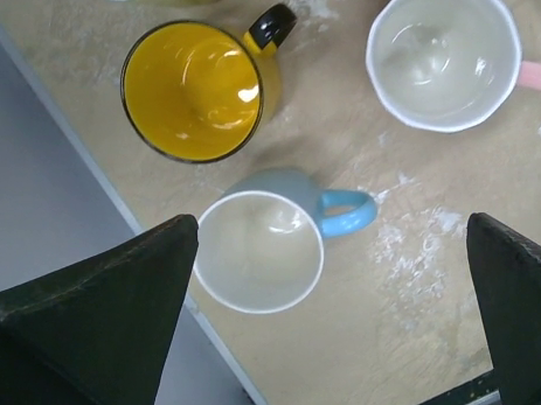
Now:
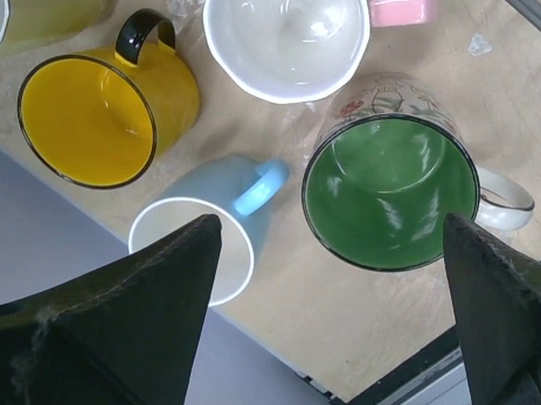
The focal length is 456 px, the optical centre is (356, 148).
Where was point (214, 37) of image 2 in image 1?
[373, 48]
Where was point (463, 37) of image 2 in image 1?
[537, 118]
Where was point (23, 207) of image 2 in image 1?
[45, 159]
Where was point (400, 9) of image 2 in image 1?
[539, 75]
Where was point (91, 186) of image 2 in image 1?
[173, 157]
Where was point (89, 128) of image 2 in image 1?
[167, 98]
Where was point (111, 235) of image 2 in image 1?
[121, 214]
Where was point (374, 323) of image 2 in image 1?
[366, 373]
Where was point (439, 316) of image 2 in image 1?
[432, 381]
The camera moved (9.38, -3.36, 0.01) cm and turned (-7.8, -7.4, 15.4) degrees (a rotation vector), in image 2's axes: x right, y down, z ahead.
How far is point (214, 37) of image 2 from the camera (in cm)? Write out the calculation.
Match in image 1: (373, 48)
Lens distortion: small
Without the rotation = (373, 48) rotated by (7.8, 7.4, -15.4) degrees = (397, -29)
Disparity in x = 397 − 214 = 183 px
Pixels from centre = 397 − 356 = 41 px
Depth = (focal length × move right − pixels from centre × move ahead) / disparity = (456 × 9.38 − 41 × 0.01) / 183 = (4277.28 − 0.41) / 183 = 4276.87 / 183 = 23.4 cm
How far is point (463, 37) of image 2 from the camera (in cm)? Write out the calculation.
Match in image 1: (537, 118)
Lens distortion: small
Without the rotation = (537, 118) rotated by (7.8, 7.4, -15.4) degrees = (590, -9)
Disparity in x = 590 − 463 = 127 px
Pixels from centre = 590 − 356 = 234 px
Depth = (focal length × move right − pixels from centre × move ahead) / disparity = (456 × 9.38 − 234 × 0.01) / 127 = (4277.28 − 2.34) / 127 = 4274.94 / 127 = 33.7 cm
